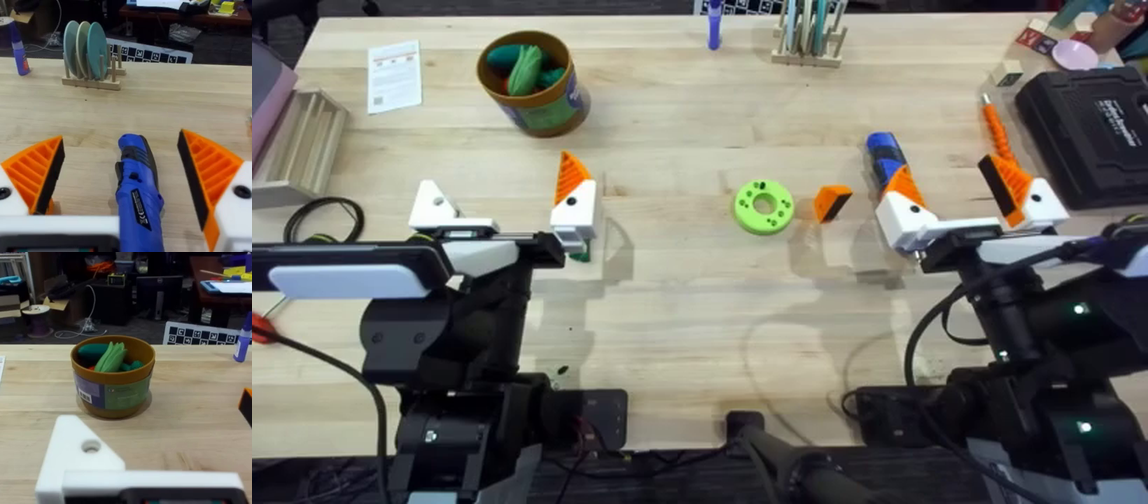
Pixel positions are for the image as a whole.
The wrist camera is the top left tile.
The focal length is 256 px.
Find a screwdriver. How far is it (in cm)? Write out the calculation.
Position in the image: (137, 185)
Edge pixels: (115, 192), (159, 192)
Span in pixels = 159 - 115 = 44 px
Real span: about 5.1 cm
Distance from the camera = focal length * real span / span in pixels = 256 * 5.1 / 44 = 29.7 cm
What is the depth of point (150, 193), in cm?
29.5
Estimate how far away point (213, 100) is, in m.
0.516
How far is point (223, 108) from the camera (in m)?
0.492
